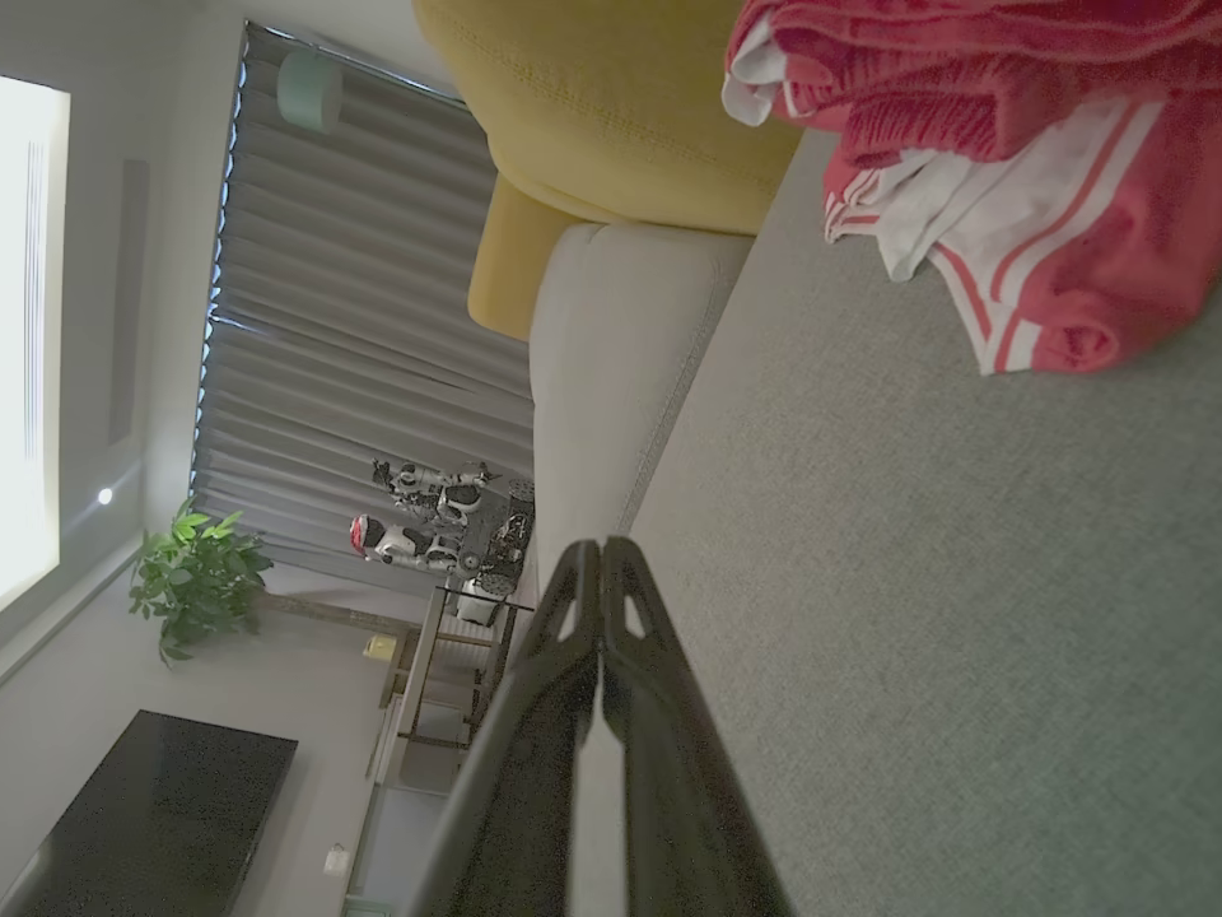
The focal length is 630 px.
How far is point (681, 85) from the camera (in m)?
0.465
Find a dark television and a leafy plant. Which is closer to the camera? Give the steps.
Dark television: at (144, 855), depth ~ 233.9 cm
Leafy plant: at (195, 577), depth ~ 336.2 cm
Depths: 233.9 < 336.2
Closer to the camera: dark television
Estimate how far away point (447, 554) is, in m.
3.957
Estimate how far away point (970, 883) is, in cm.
15.0
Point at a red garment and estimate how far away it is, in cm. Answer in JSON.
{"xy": [947, 74], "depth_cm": 14.1}
